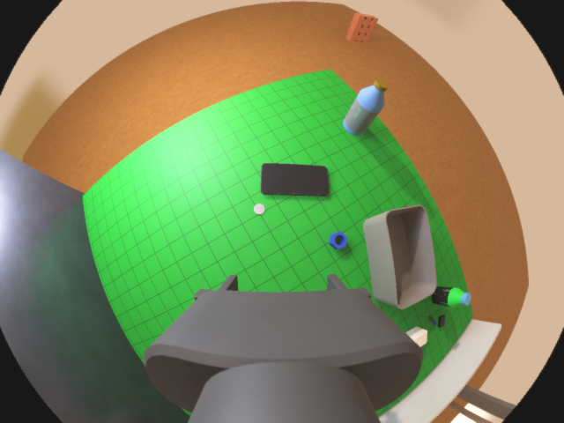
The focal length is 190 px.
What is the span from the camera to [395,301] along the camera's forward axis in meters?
0.279

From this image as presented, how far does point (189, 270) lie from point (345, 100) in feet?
1.974

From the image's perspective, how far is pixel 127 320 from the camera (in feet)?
0.965

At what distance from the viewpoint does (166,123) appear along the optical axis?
1.394m

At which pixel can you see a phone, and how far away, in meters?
(294, 180), 0.394 meters

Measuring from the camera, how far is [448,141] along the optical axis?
1.705 meters

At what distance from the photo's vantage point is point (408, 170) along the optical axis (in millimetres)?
442

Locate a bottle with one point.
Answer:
(366, 107)

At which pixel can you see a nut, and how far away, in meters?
(342,238), 0.374 meters

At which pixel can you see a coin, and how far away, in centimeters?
[259, 209], 38.0 centimeters

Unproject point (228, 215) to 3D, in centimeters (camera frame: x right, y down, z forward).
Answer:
(-10.8, 0.8, 37.4)

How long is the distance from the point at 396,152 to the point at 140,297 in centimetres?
75.1

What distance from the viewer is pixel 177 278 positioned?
335 millimetres

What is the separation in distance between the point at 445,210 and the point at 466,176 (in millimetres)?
869

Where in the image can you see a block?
(418, 335)

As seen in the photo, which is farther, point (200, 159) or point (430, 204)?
point (430, 204)

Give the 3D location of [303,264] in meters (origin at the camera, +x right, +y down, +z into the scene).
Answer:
(0.043, 0.106, 0.365)

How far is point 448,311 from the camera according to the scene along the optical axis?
36.0 cm

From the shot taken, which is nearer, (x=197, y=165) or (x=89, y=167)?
(x=197, y=165)

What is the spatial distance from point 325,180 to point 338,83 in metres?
0.368

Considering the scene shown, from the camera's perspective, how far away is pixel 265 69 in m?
1.633

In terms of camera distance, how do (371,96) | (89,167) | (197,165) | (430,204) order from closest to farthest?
(371,96) → (197,165) → (430,204) → (89,167)

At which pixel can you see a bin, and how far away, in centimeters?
(405, 256), 38.3 centimeters
